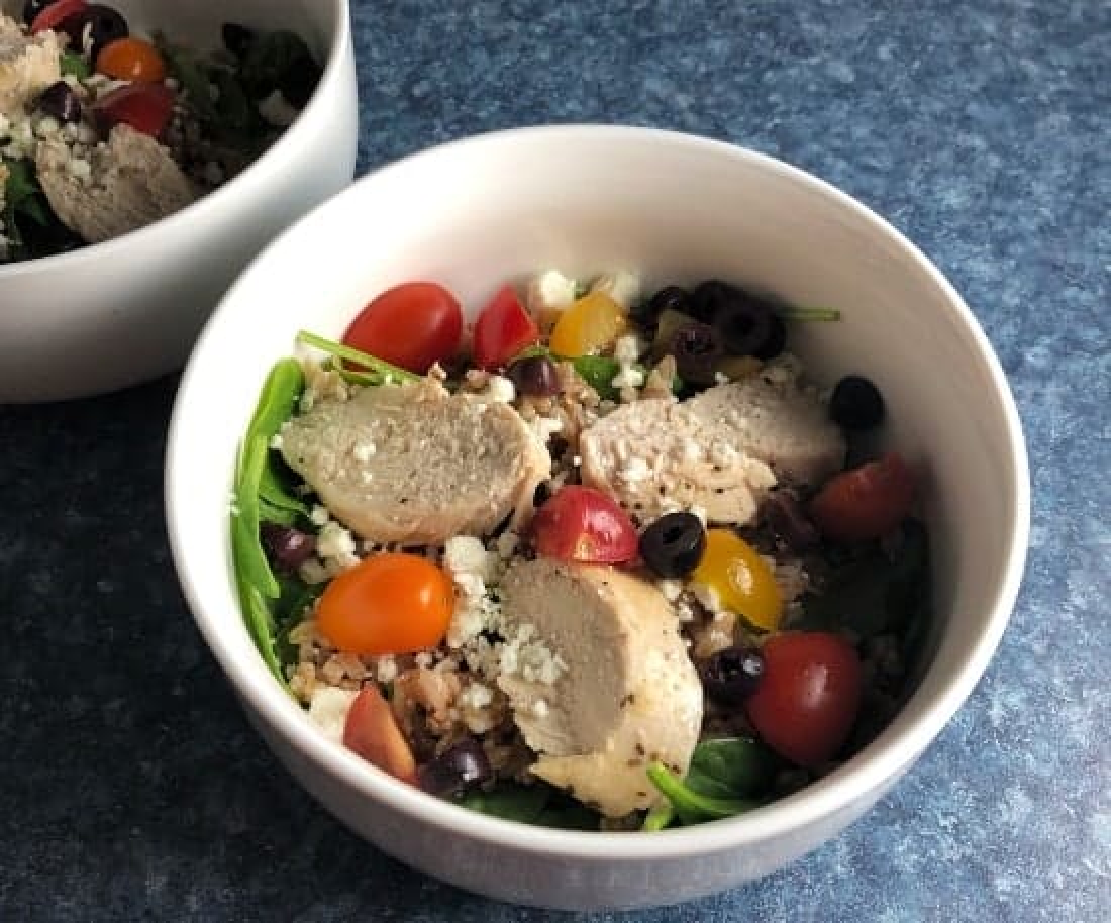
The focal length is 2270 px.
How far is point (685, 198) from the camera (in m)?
0.491
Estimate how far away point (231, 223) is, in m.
0.477
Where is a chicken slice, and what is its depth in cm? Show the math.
Location: (417, 463)
Endpoints: (281, 451), (548, 473)
Apparent span = √((548 − 281)² + (473 − 451)²) = 268 px
Physical span ≈ 5.5 cm
Depth = focal length × physical span / apparent span = 2270 × 5.5 / 268 = 46.6 cm
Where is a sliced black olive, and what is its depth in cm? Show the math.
Location: (455, 770)
Endpoints: (421, 784), (485, 756)
Apparent span = √((485 − 421)² + (784 − 756)²) = 70 px
Physical span ≈ 1.3 cm
Depth = focal length × physical span / apparent span = 2270 × 1.3 / 70 = 42.2 cm
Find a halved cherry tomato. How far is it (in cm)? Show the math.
Location: (386, 606)
Endpoints: (318, 619), (451, 594)
Apparent span = √((451 − 318)² + (619 − 594)²) = 135 px
Physical span ≈ 2.6 cm
Depth = focal length × physical span / apparent span = 2270 × 2.6 / 135 = 43.7 cm
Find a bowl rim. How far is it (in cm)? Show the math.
Location: (675, 839)
Endpoints: (203, 627), (1027, 542)
Apparent span = √((1027 − 203)² + (627 − 542)²) = 828 px
Physical span ≈ 14.4 cm
Depth = focal length × physical span / apparent span = 2270 × 14.4 / 828 = 39.5 cm
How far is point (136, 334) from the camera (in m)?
0.488
